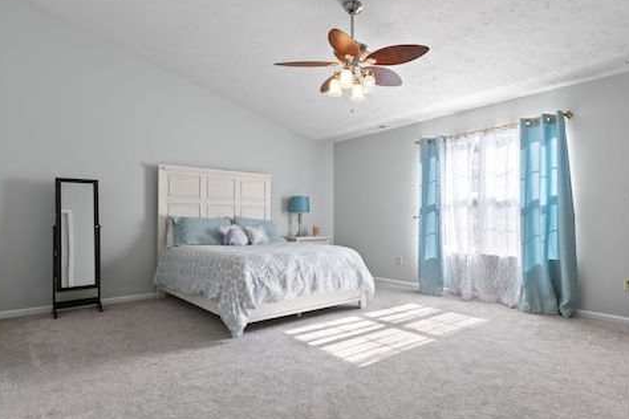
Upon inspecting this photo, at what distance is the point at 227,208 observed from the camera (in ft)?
17.9

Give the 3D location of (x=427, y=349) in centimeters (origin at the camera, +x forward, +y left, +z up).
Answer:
(278, -85, -104)

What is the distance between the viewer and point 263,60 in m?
4.36

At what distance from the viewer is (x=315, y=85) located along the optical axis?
4683mm

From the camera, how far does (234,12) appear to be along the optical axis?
3.66m

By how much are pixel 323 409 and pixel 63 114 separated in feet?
13.9

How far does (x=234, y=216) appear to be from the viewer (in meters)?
5.51

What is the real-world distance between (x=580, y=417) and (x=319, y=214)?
198 inches

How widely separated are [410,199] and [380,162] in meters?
0.82

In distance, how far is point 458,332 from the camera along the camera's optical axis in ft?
10.5

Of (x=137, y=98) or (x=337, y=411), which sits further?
(x=137, y=98)

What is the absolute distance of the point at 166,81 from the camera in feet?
16.8

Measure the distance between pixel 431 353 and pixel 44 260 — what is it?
13.3ft

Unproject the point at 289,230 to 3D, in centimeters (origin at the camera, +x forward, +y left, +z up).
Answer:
(623, 36, -33)

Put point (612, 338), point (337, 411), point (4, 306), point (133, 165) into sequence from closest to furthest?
1. point (337, 411)
2. point (612, 338)
3. point (4, 306)
4. point (133, 165)

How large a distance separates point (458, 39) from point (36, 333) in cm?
442

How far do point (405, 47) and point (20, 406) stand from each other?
2996 millimetres

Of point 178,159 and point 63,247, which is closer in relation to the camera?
point 63,247

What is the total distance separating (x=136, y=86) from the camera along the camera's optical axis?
16.2ft

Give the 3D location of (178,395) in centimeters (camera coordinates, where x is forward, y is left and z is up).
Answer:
(217, 74, -103)

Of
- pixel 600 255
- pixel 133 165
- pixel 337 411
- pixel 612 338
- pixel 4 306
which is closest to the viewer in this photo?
pixel 337 411

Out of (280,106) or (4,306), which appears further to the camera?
(280,106)

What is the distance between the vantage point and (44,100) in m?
4.38
